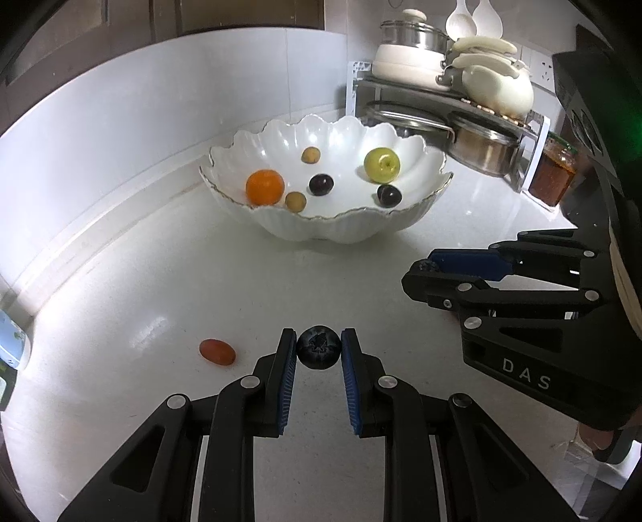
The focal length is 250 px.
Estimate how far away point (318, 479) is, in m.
0.111
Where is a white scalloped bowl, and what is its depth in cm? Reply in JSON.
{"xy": [348, 214], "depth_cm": 16.1}
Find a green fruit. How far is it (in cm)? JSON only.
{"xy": [382, 166], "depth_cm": 27.9}
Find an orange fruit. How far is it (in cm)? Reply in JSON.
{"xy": [264, 187], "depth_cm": 25.4}
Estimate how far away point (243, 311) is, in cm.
19.2
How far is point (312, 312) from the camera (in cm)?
19.1
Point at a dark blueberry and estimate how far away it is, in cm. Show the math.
Location: (317, 345)
Edges: (318, 325), (318, 369)
Size in pixels = 369 - 325 = 44 px
Physical size ≈ 2.2 cm
Distance from the camera = focal length × physical size / size in pixels = 250 × 2.2 / 44 = 12.5 cm
